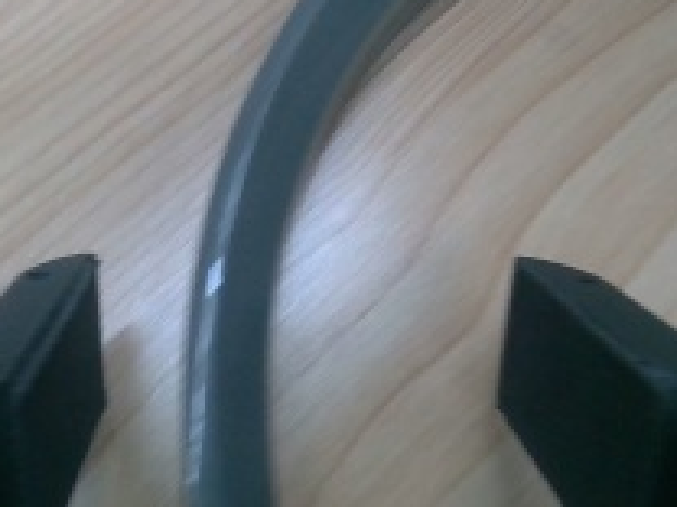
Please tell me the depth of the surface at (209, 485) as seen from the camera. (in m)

Approximately 0.093 m.

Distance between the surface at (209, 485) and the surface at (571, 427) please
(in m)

Approximately 0.046 m.

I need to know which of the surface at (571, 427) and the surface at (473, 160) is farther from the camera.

The surface at (473, 160).

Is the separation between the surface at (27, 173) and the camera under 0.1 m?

No.

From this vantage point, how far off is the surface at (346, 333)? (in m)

Approximately 0.121 m.

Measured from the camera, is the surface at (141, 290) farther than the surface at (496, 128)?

No.

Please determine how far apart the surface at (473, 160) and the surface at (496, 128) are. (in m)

Approximately 0.009 m.

